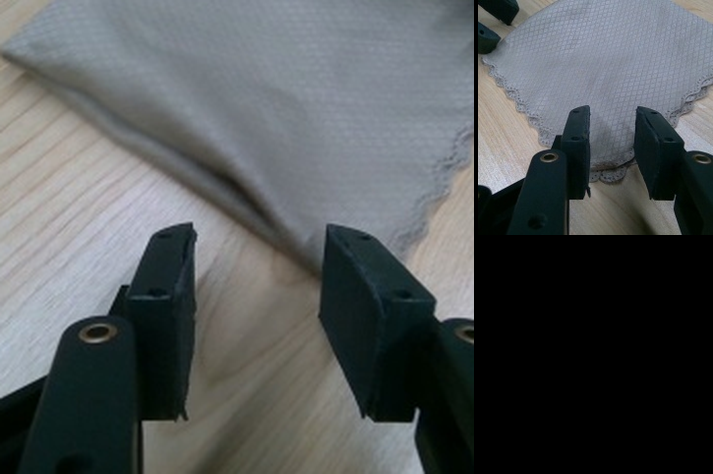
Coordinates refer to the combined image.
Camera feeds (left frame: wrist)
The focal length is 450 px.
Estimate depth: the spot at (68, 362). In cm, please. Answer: about 6.1 cm
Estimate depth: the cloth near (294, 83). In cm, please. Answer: about 14.0 cm
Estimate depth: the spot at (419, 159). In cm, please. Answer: about 13.1 cm
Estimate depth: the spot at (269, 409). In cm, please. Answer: about 10.2 cm
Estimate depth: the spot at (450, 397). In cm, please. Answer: about 6.3 cm
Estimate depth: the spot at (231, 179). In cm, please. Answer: about 12.5 cm
